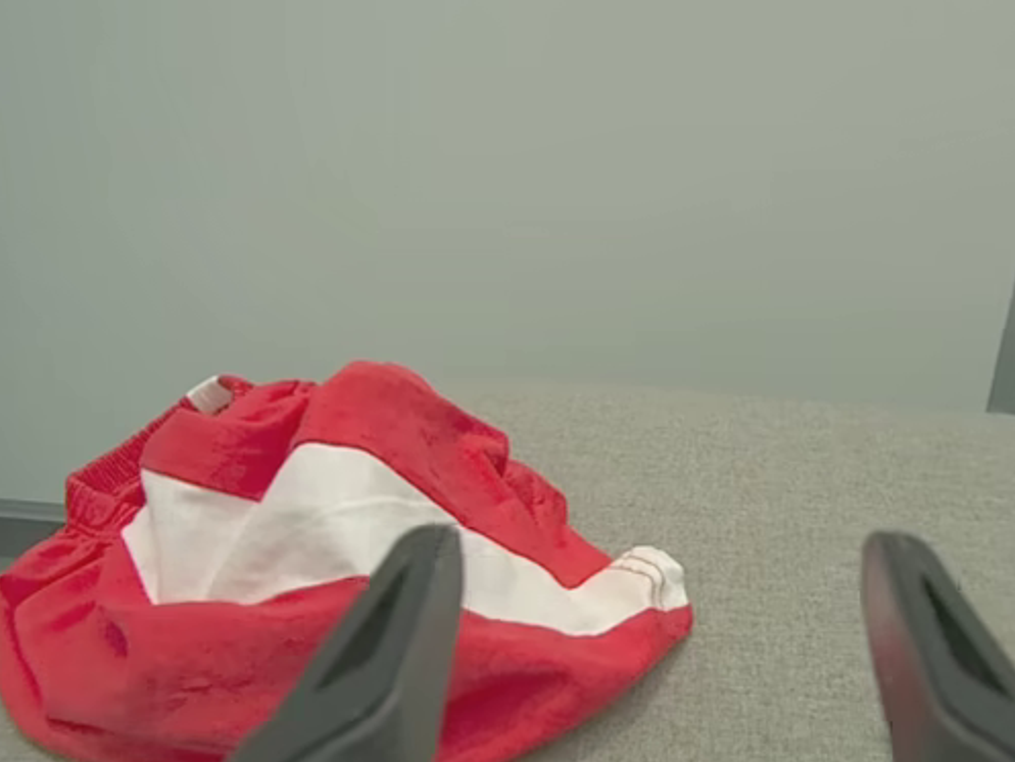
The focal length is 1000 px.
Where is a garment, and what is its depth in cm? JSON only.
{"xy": [164, 609], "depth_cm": 25.3}
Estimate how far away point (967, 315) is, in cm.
76.9
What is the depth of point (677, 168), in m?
0.736
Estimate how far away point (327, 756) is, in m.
0.077
